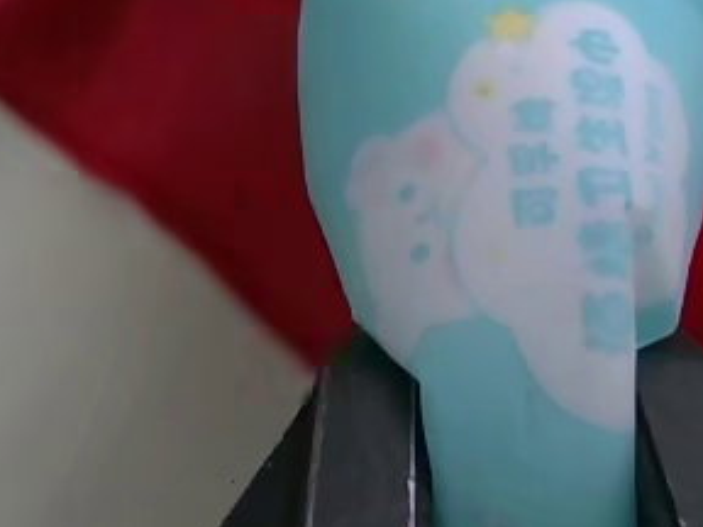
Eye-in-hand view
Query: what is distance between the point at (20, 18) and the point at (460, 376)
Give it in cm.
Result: 14.2 cm.
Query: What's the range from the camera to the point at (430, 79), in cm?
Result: 7.3 cm.
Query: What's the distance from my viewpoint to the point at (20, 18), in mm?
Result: 177 mm.
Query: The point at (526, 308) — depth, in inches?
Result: 2.5 in.
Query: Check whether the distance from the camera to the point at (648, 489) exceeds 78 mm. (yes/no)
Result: No.
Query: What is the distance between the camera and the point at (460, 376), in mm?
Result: 64 mm.
